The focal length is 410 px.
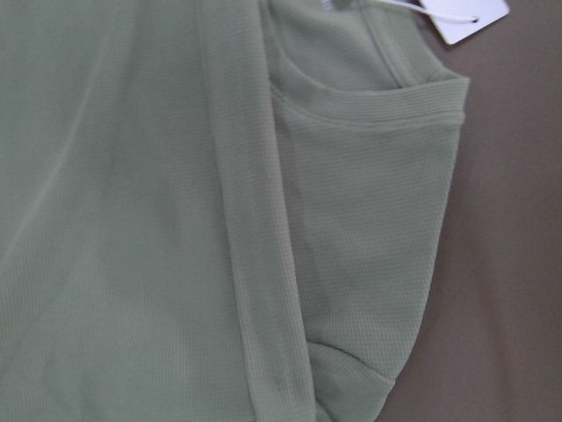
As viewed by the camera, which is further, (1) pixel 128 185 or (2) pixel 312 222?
(1) pixel 128 185

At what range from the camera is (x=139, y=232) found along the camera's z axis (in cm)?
25.7

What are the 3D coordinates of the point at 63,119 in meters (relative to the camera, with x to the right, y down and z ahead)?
(-0.146, -0.061, 0.271)

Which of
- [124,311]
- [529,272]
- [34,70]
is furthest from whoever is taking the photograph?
[34,70]

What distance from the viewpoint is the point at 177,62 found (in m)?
0.259

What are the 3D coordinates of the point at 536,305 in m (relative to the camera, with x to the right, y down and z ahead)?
(0.137, 0.051, 0.218)

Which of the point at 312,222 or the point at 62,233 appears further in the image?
the point at 62,233

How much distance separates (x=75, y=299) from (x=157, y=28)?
18.1 centimetres

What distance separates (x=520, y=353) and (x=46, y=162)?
12.25 inches

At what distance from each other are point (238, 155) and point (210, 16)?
0.295 ft

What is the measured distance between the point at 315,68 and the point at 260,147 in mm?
58

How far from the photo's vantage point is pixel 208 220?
0.250 meters

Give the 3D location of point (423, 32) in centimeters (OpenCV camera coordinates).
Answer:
(8.2, -10.2, 23.5)

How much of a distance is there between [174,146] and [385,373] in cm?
18.3

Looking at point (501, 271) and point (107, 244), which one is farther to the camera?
point (107, 244)

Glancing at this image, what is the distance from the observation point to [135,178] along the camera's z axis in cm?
26.0

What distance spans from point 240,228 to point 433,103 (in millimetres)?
133

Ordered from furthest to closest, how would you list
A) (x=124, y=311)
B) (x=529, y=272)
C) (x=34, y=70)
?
1. (x=34, y=70)
2. (x=124, y=311)
3. (x=529, y=272)

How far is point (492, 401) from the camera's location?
219mm

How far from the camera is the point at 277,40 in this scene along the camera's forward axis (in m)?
0.248

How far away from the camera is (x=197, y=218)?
0.251m

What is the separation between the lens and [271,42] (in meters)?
0.248

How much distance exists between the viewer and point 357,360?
22.6 centimetres
